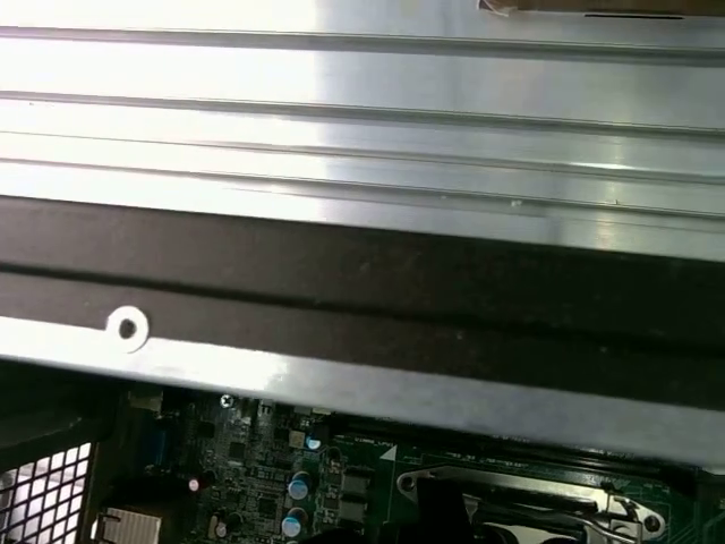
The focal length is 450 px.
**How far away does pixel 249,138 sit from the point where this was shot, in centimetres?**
About 24.1 centimetres

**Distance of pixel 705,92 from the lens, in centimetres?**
About 21.1 centimetres

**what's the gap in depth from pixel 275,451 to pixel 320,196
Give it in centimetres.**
About 5.0 centimetres

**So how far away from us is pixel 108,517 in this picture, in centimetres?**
About 16.9 centimetres

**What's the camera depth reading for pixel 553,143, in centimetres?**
About 22.1 centimetres

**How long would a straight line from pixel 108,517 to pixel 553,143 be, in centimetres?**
About 25.2 centimetres

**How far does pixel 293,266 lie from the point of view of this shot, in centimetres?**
About 4.6 centimetres

